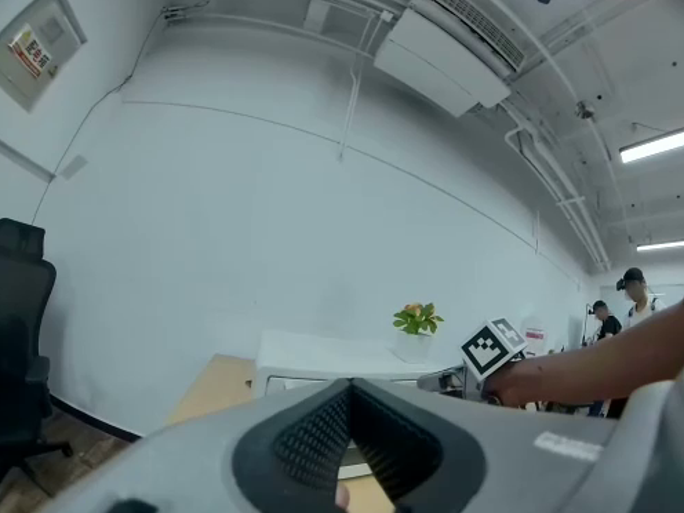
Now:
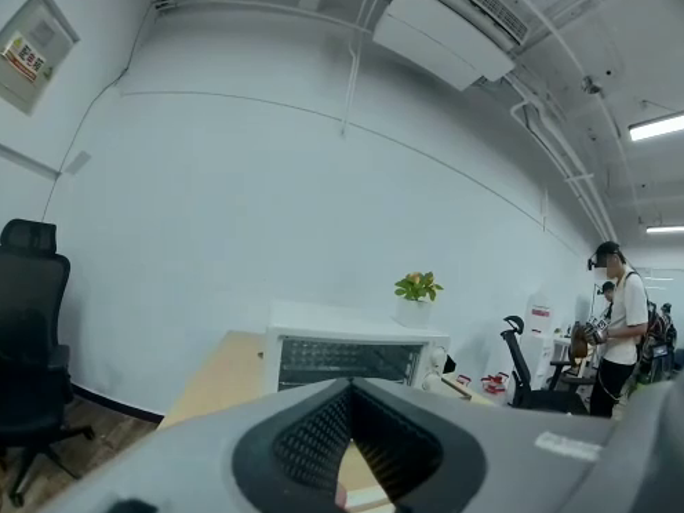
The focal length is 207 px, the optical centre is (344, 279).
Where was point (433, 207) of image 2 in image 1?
[429, 232]
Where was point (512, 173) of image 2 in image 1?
[505, 198]
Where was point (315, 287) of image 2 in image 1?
[307, 312]
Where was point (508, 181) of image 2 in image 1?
[501, 206]
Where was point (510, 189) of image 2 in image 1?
[504, 214]
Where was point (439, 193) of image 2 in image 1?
[434, 218]
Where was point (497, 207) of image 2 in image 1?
[491, 232]
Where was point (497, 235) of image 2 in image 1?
[491, 259]
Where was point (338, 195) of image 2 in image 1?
[334, 218]
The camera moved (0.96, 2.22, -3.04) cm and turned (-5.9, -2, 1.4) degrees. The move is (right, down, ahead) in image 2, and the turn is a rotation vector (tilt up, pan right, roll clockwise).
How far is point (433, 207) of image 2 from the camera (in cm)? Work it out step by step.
Same point in image 1: (429, 232)
Lens distortion: too large to triangulate
Estimated depth ≈ 139.2 cm
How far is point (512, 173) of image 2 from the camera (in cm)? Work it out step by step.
Same point in image 1: (505, 198)
Lens distortion: too large to triangulate
Estimated depth ≈ 169.5 cm
